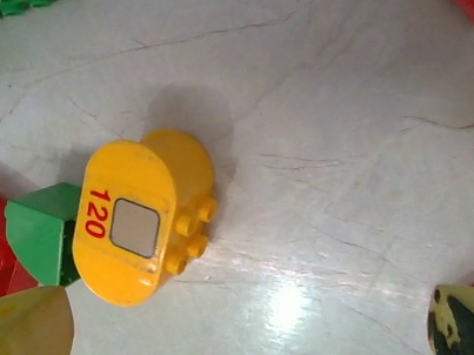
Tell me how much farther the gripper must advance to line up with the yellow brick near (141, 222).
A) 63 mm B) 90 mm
A) 63 mm
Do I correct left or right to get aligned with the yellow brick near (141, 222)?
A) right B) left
B) left
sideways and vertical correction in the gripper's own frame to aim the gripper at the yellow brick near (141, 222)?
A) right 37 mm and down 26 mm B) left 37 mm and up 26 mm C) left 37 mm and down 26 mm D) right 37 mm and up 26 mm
C) left 37 mm and down 26 mm
